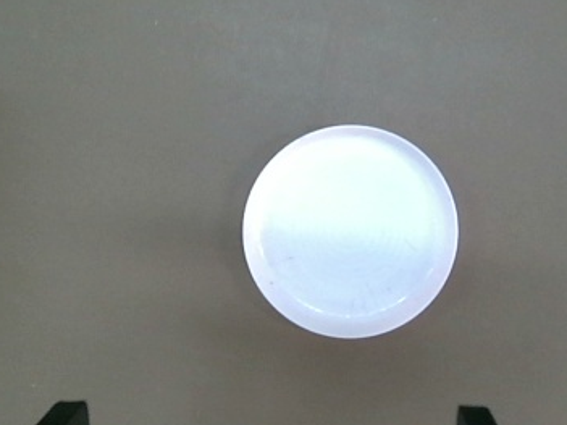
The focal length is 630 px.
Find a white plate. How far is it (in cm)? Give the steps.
Position in the image: (349, 215)
Edge pixels: (243, 231), (456, 231)
Size in pixels = 456 - 243 = 213 px
Physical size: about 18.5 cm
Distance = focal length * physical size / size in pixels = 630 * 18.5 / 213 = 54.7 cm
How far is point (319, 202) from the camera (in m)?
0.552
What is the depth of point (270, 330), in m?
0.567
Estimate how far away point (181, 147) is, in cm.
55.3
